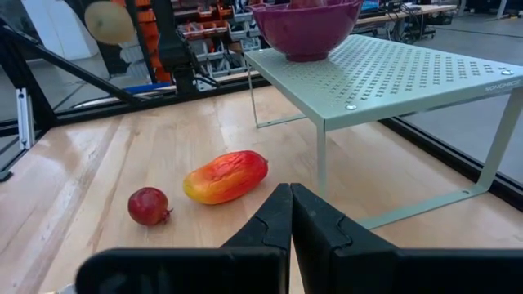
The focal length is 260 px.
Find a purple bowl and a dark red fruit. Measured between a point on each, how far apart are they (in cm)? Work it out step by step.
Purple bowl: at (304, 32), depth: about 33.0 cm
Dark red fruit: at (148, 203), depth: about 32.9 cm
Difference across the image: about 29.2 cm
Depth difference = 33.0 - 32.9 = 0.1 cm
Total distance = sqrt(difference across the image^2 + depth difference^2) = sqrt(29.2^2 + 0.1^2) = 29.2 cm
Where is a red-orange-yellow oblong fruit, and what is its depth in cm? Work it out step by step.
Location: (225, 179)
Opposite edges: (189, 196), (264, 159)
Size in pixels = sqrt((264 - 189)^2 + (196 - 159)^2) = 84 px
Actual size: about 11.5 cm
Depth = focal length * actual size / size in pixels = 260 * 11.5 / 84 = 35.6 cm
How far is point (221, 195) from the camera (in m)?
0.35
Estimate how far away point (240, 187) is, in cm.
36.1
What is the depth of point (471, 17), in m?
5.17
